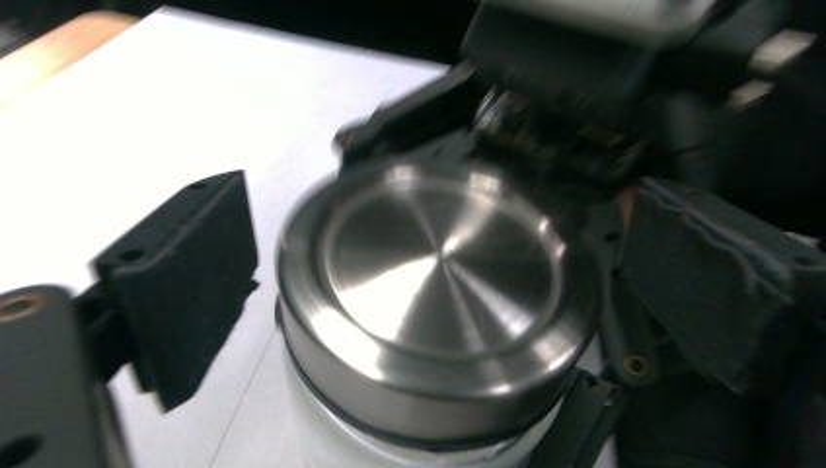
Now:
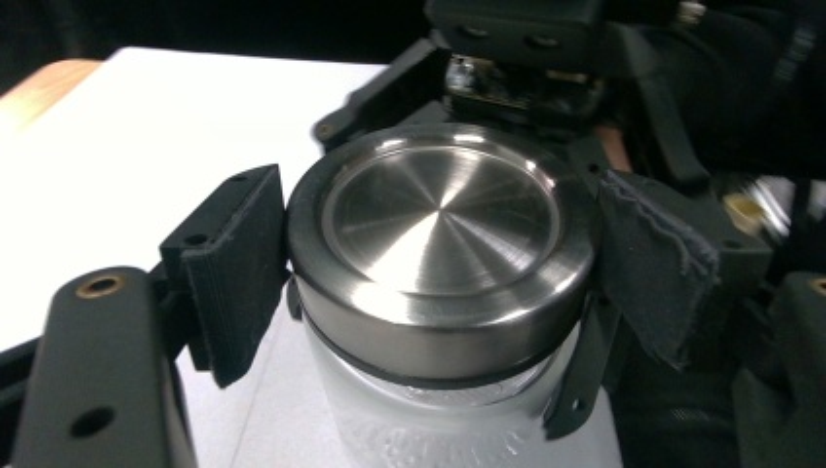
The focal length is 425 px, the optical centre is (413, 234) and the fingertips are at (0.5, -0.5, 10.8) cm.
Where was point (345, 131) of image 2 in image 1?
[367, 145]
